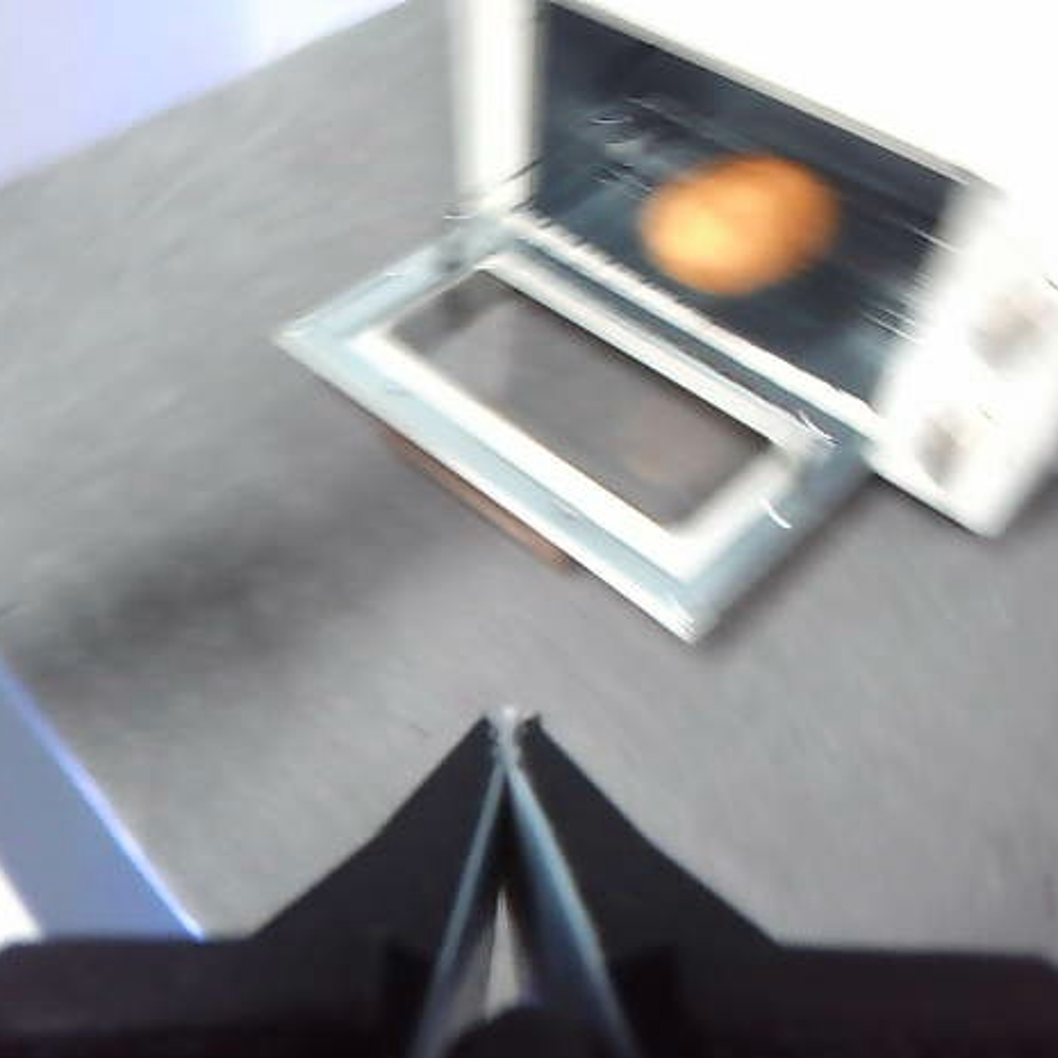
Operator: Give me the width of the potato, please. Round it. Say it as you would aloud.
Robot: seven centimetres
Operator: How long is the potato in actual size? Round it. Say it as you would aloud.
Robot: ten centimetres
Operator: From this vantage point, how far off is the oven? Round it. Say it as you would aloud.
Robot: forty-three centimetres
